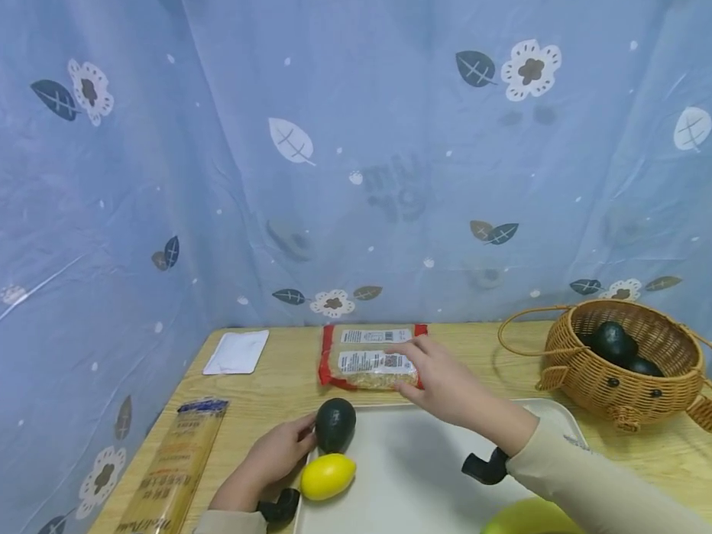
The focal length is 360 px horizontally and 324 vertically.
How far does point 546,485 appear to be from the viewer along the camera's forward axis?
1.066ft

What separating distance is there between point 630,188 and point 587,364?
340mm

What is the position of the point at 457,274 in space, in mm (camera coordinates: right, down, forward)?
(205, 17, 696)

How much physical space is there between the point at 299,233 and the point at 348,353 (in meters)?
0.263

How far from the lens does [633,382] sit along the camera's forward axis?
0.465 metres

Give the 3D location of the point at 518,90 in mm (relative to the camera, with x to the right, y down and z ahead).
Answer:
(228, -277, 479)

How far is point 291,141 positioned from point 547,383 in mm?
584

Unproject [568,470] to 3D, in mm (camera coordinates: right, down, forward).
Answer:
(203, 217, 315)

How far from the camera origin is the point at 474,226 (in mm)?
618

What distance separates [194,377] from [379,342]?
36.1 centimetres

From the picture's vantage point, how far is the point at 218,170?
59.6 centimetres

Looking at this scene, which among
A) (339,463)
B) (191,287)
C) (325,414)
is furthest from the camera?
(191,287)

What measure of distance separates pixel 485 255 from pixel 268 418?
1.649 ft

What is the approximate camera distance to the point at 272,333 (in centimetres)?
83.2

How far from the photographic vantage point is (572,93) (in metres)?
0.476

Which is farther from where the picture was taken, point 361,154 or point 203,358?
point 203,358

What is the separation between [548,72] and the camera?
463mm

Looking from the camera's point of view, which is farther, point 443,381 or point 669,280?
point 669,280

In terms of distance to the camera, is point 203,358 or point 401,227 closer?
point 401,227

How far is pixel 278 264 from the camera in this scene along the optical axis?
2.343 ft

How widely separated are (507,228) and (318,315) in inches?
17.56

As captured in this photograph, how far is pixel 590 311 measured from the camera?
652 mm

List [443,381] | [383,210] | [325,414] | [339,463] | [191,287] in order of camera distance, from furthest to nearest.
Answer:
[191,287] → [383,210] → [325,414] → [339,463] → [443,381]
